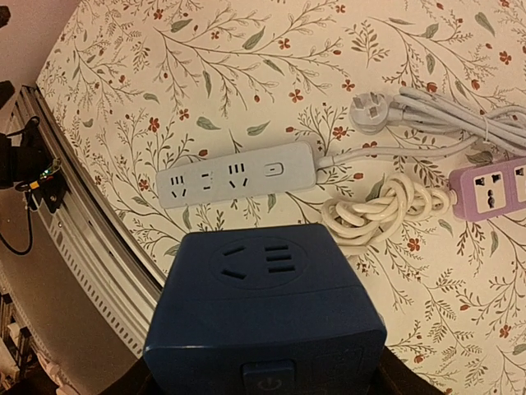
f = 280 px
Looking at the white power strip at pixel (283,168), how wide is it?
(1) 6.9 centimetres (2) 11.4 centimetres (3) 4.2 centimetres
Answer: (3)
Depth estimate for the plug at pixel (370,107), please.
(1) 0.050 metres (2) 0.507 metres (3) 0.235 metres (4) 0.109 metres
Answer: (3)
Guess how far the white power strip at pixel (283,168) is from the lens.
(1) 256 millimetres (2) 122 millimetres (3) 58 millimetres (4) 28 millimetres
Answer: (1)
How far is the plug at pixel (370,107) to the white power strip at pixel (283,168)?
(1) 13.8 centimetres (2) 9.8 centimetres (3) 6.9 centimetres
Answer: (2)
